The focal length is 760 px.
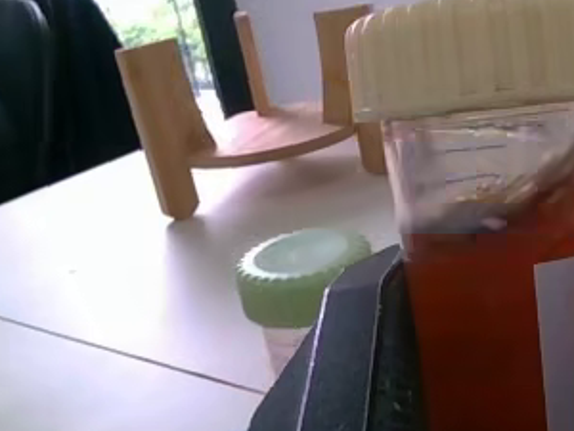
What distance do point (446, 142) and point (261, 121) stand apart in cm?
61.7

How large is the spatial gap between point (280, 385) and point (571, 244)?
0.034 metres

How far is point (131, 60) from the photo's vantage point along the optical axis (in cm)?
60.4

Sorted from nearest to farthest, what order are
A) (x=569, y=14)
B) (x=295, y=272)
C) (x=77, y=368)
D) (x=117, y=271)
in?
1. (x=569, y=14)
2. (x=295, y=272)
3. (x=77, y=368)
4. (x=117, y=271)

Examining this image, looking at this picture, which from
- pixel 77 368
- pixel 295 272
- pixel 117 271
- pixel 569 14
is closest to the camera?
pixel 569 14

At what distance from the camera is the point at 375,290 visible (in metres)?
0.083

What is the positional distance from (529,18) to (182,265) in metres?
0.470

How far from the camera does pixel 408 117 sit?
77 mm

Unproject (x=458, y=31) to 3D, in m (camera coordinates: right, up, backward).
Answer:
(0.017, 0.018, -0.073)

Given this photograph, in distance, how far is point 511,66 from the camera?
0.072m

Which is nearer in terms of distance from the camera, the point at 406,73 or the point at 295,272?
the point at 406,73

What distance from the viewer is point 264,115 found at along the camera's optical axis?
2.325ft

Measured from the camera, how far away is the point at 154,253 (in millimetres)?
560

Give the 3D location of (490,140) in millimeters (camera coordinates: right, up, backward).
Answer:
(21, 8, -77)

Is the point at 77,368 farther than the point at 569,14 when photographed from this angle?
Yes

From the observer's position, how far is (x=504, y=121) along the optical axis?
76mm

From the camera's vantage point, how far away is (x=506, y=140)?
0.250ft

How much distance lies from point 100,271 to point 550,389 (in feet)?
1.615

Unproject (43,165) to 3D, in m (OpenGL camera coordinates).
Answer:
(-0.309, 0.064, -1.031)

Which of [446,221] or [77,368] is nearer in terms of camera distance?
[446,221]

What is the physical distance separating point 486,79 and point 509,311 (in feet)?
0.081

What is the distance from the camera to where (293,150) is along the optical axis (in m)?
0.611
